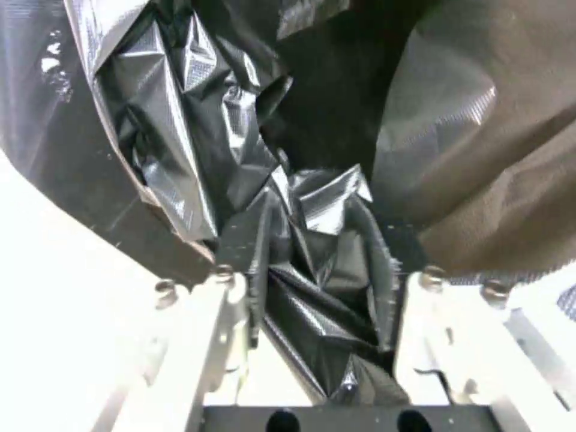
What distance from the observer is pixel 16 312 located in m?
0.238

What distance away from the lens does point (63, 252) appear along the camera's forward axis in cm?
24.6

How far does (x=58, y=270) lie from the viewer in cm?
24.8

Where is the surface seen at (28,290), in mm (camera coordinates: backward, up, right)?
(-239, -45, -214)

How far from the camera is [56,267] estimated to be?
0.808ft

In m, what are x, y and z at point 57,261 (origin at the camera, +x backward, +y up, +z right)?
(-0.245, -0.028, -0.195)

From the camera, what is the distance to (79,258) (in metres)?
0.253

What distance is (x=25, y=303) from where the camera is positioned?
240 mm

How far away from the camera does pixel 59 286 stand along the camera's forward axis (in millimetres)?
251

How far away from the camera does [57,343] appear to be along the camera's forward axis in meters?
0.264

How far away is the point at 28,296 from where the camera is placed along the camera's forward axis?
24.0 cm
